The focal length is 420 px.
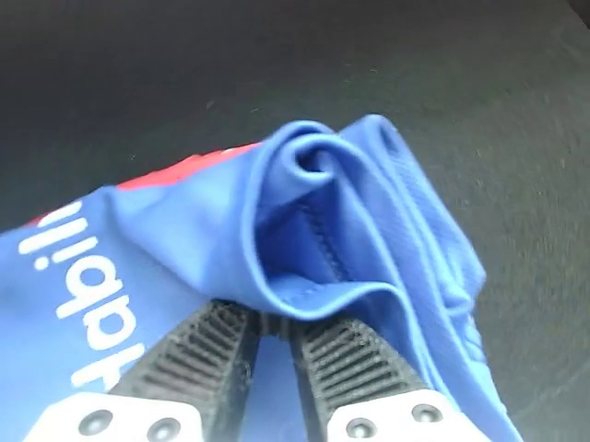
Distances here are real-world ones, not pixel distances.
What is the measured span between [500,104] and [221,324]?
210mm

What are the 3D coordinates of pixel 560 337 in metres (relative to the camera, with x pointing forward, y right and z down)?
(0.192, 0.124, 0.056)

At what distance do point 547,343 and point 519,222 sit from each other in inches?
2.31

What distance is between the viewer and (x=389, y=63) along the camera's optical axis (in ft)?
0.780

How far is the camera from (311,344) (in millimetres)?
98

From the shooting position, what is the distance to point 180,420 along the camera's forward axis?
7.2 cm

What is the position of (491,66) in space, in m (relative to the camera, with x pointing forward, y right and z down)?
(0.247, 0.118, -0.087)

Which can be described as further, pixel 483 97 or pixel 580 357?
pixel 483 97

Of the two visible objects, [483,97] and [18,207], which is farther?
[483,97]

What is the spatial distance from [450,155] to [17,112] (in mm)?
215

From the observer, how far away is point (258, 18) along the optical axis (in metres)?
0.237

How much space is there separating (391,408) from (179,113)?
17.4 cm

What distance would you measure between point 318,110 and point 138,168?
0.095 m

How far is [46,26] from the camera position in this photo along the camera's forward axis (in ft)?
0.714

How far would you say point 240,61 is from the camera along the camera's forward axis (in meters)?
0.225

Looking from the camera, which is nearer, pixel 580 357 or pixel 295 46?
pixel 580 357

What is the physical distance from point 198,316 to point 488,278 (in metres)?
0.149

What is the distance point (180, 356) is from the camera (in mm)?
92

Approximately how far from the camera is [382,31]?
0.245 m

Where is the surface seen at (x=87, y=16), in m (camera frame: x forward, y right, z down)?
(0.223, -0.108, -0.106)

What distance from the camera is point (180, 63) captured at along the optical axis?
0.220 m
